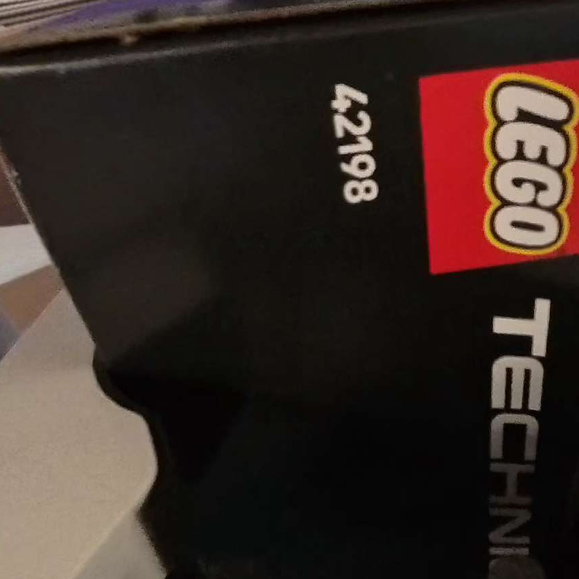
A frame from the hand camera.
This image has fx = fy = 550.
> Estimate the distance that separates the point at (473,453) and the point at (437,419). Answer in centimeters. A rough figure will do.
1
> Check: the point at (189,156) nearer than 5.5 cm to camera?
no
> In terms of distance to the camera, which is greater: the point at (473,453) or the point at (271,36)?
point at (473,453)
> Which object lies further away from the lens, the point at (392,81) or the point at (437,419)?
point at (437,419)
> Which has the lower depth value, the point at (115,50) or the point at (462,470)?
point at (115,50)
